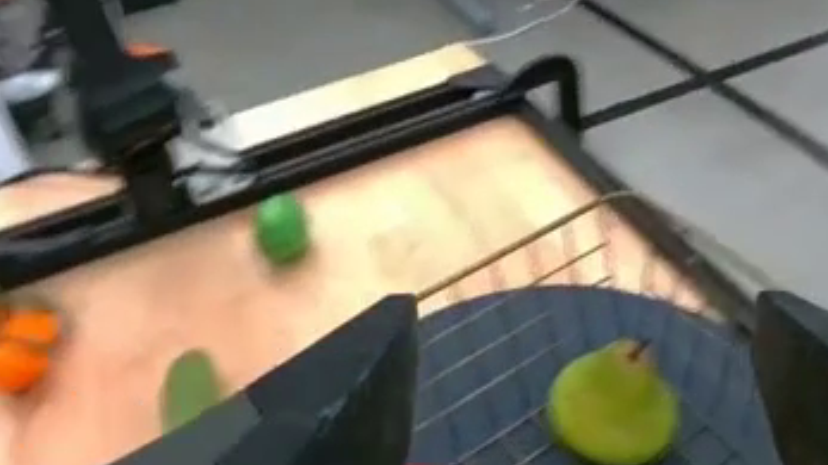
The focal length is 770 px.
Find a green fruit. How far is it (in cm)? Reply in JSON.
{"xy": [614, 408], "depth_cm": 45.6}
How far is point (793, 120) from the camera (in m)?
2.22
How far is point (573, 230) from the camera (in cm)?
67.2
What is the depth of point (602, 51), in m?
2.65
